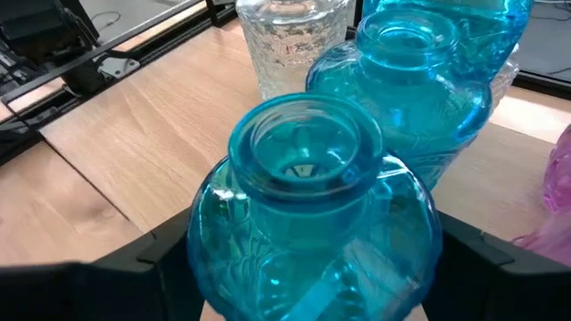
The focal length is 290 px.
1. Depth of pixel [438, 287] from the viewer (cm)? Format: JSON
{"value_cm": 7.3}
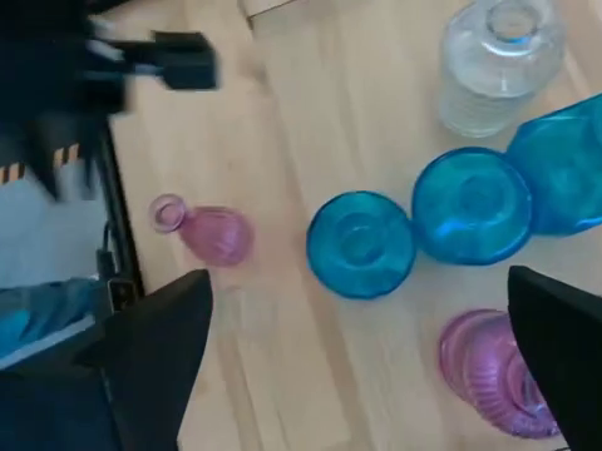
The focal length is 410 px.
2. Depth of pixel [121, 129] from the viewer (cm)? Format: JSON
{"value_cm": 54.6}
